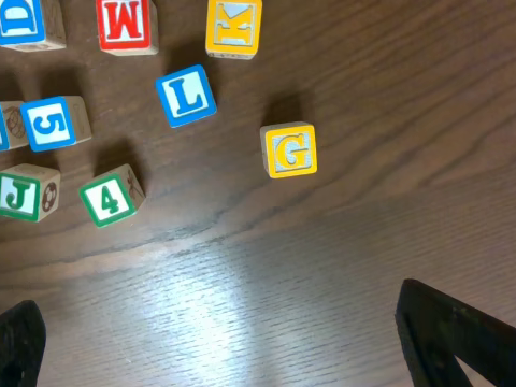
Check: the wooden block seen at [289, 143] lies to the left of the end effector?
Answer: no
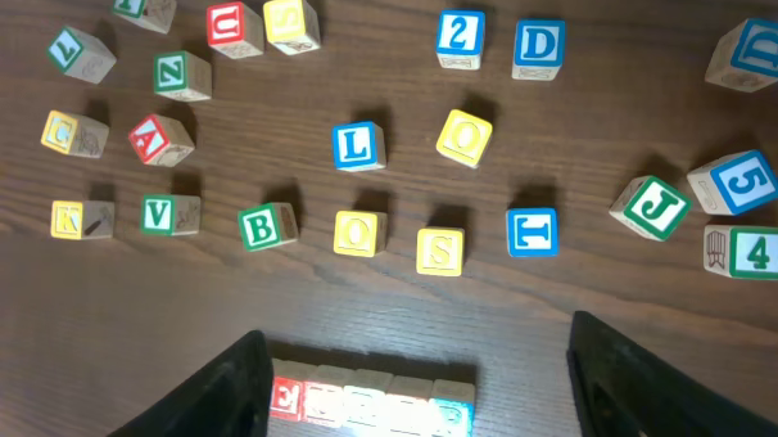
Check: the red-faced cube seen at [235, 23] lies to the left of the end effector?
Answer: yes
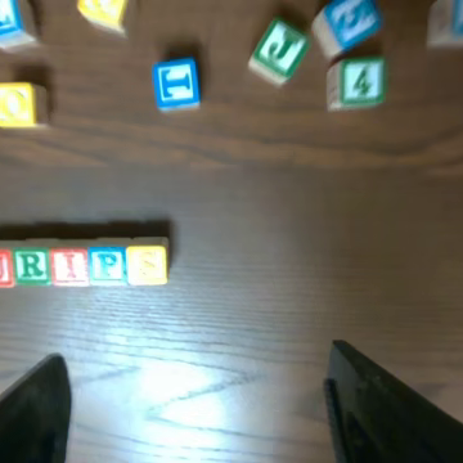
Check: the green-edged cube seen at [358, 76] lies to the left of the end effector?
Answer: no
